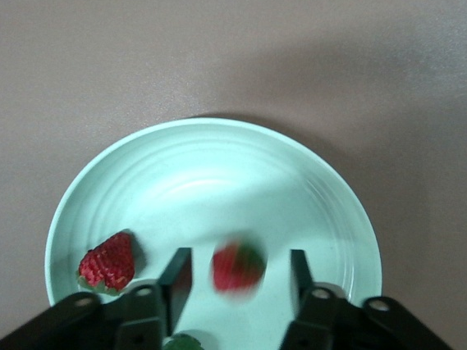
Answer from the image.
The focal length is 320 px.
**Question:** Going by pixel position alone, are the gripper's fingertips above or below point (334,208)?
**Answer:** The gripper's fingertips appear below point (334,208) in the picture.

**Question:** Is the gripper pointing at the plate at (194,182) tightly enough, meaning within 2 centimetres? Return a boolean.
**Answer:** False

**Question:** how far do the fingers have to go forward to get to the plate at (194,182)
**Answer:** Around 0.037 metres to go.

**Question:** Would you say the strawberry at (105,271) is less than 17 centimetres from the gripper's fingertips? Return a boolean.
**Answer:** True

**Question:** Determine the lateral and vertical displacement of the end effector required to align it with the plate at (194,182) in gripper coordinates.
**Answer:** Go 0.030 metres to the left and 0.043 metres up.

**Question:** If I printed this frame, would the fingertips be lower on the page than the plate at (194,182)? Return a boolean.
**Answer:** True.

